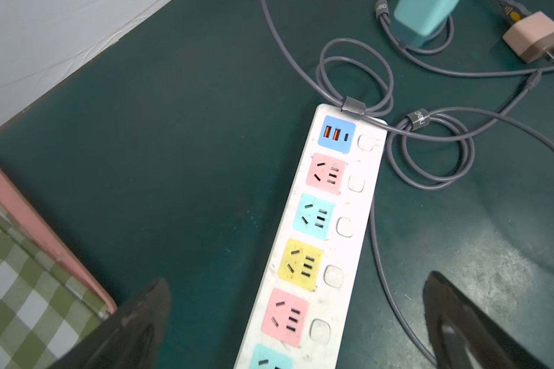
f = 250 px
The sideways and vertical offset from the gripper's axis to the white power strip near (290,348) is 0.4 centimetres right and 13.6 centimetres down.
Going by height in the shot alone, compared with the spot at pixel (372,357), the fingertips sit higher.
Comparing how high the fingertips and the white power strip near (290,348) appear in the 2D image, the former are higher.
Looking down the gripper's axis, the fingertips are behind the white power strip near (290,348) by 5.0 centimetres.
